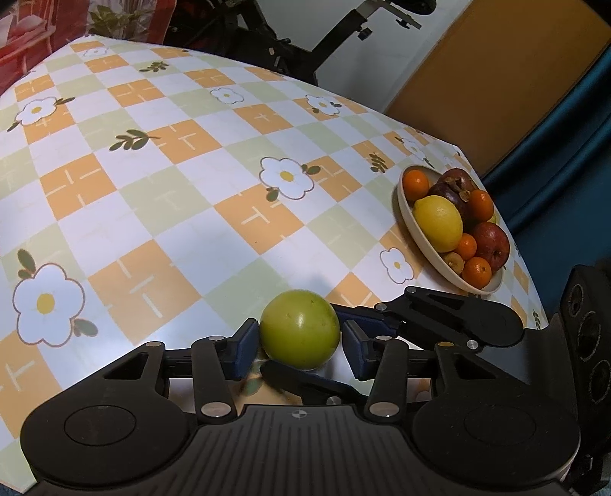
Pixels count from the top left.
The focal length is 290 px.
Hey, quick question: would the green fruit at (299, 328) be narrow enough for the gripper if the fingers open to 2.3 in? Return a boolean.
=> true
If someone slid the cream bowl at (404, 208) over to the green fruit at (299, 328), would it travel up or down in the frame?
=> down
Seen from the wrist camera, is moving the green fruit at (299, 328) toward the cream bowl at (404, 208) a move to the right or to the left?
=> right
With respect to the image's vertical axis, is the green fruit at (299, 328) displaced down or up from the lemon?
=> down
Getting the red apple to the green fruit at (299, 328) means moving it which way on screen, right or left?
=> left
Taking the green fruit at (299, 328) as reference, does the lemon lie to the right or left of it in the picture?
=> right
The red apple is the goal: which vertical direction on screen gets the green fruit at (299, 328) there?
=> up
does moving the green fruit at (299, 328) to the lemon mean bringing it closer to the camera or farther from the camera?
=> farther
